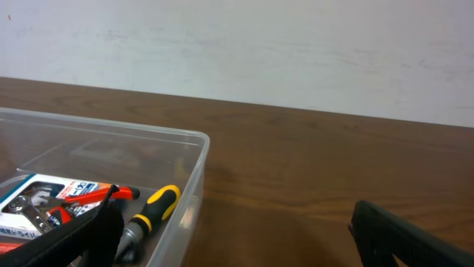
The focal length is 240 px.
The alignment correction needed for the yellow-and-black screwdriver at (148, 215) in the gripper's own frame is 9.7 centimetres to the left and 12.3 centimetres down.
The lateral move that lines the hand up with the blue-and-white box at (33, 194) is 24.9 centimetres to the left.
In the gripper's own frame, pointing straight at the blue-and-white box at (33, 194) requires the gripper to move down.
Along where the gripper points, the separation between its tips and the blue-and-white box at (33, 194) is 16.1 centimetres.
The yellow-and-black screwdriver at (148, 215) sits 26.6 centimetres from the camera.
